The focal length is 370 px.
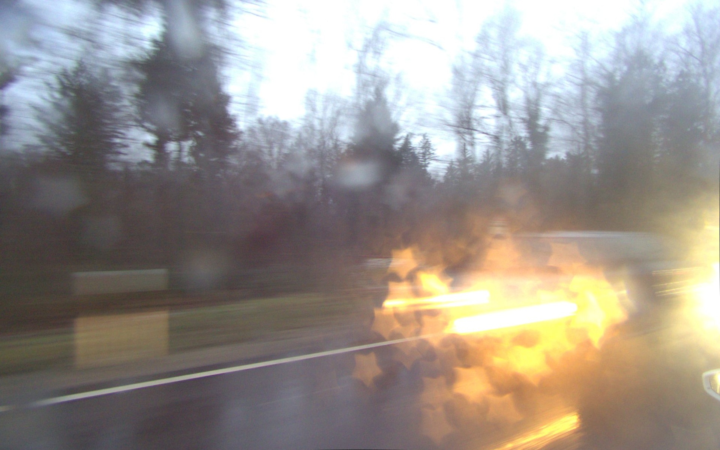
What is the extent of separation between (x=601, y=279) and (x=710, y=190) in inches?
1368

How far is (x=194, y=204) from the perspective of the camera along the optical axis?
1975 centimetres

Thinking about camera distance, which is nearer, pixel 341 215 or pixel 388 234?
pixel 341 215

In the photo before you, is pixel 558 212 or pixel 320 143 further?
pixel 558 212

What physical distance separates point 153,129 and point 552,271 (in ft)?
71.4

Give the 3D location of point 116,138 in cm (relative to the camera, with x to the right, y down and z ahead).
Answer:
(-1088, -377, 1632)

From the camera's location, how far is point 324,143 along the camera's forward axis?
17.4m

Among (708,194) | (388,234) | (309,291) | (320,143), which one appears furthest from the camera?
(388,234)

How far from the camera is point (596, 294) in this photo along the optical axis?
4628 millimetres

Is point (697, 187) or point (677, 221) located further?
point (697, 187)

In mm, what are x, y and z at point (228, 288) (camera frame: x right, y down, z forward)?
(-3372, 1476, 9248)

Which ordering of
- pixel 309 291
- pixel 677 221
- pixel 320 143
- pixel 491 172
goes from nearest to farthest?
pixel 309 291, pixel 320 143, pixel 491 172, pixel 677 221

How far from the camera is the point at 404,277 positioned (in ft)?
54.9

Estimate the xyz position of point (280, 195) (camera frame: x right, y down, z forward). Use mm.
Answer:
(-3212, -1211, 14420)

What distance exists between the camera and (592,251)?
21.5 ft

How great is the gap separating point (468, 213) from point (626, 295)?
688 inches

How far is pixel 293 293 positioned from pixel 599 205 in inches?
823

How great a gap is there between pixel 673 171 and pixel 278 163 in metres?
22.8

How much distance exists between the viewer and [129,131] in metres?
18.8

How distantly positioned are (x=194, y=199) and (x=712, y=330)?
20.4m

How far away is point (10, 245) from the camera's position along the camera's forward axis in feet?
48.2

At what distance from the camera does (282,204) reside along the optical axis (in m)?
14.7

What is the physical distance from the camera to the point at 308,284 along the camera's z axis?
1019cm
